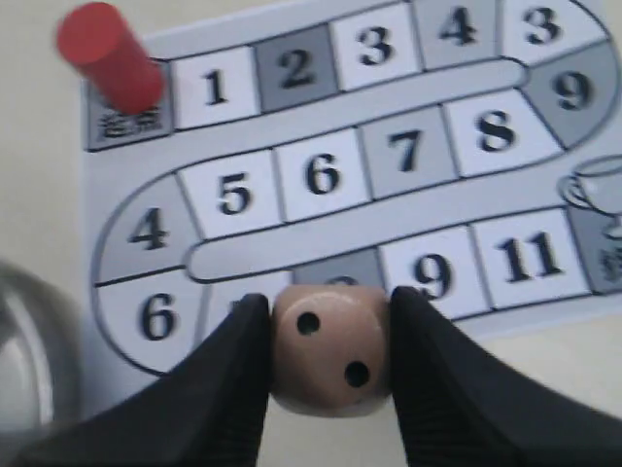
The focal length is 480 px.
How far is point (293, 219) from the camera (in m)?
0.25
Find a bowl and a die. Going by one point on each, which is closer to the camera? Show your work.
Bowl: pixel (29, 332), depth ≈ 22.2 cm
Die: pixel (330, 348), depth ≈ 10.1 cm
Comparison: 10.1 < 22.2
Answer: die
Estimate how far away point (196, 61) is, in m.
0.28
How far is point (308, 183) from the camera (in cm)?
25.6
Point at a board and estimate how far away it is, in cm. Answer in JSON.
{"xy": [330, 165], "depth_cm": 25.8}
